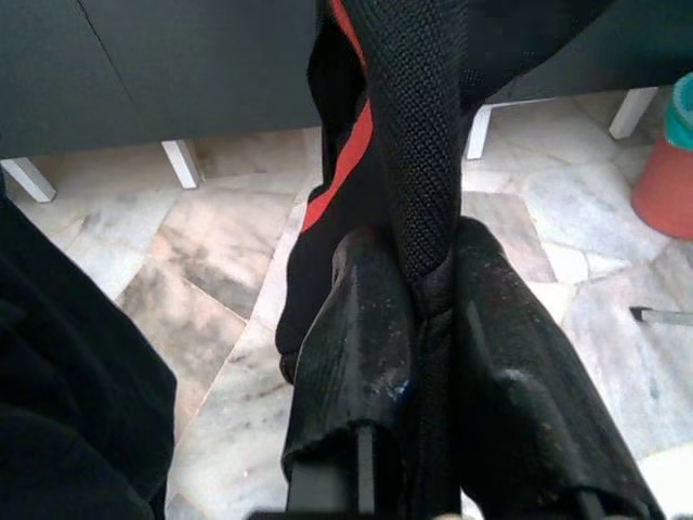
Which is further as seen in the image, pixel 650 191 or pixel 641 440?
pixel 650 191

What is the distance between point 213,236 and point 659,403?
901mm

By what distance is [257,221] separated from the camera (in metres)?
1.005

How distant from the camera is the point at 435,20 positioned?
6.1cm

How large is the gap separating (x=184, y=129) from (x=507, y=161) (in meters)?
0.726

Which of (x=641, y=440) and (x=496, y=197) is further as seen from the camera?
(x=496, y=197)

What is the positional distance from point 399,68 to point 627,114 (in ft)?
3.886

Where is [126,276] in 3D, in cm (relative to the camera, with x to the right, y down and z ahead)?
(-47.7, 4.8, 93.4)

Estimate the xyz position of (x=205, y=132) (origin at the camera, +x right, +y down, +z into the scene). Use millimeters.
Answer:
(-283, -241, 864)

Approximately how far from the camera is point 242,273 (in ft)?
3.029

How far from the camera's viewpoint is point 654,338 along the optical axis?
30.16 inches

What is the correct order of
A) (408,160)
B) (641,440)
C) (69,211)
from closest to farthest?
(408,160) < (641,440) < (69,211)

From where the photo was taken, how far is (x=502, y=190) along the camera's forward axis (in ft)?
3.255

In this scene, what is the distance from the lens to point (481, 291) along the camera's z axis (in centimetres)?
6.5

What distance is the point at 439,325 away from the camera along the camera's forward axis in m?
0.070

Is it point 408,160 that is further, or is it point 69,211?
point 69,211

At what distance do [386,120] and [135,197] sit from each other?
115.1 cm

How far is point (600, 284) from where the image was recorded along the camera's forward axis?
0.836 meters

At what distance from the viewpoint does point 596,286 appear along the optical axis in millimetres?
834

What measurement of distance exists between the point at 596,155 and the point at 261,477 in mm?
996

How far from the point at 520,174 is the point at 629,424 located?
56.1 centimetres

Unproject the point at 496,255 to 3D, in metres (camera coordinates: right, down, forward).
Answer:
(0.024, 0.000, 0.072)

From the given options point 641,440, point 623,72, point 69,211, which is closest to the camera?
point 641,440
